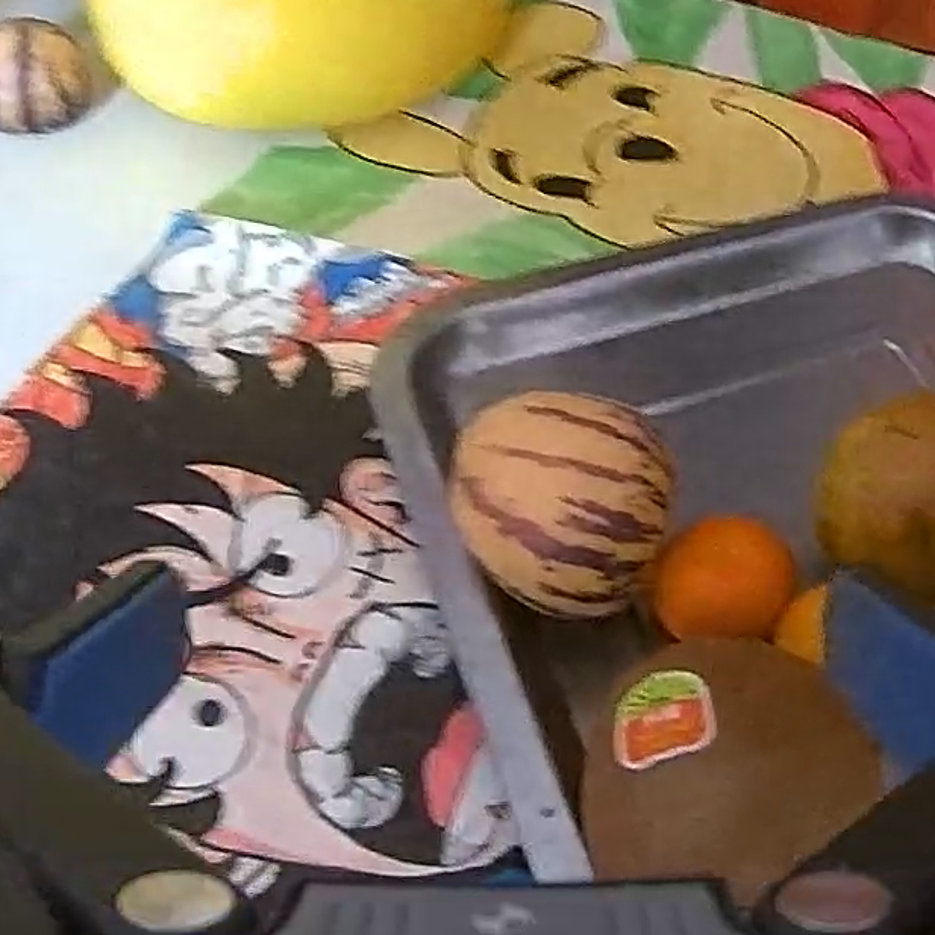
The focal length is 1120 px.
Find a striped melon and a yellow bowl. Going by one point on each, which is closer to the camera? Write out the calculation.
Striped melon: at (558, 479), depth: about 23.2 cm
Yellow bowl: at (340, 28), depth: about 37.4 cm
Compare the depths: 23.2 < 37.4
Closer to the camera: striped melon
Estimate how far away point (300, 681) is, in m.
0.242
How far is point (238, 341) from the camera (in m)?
0.335
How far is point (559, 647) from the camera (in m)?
0.247
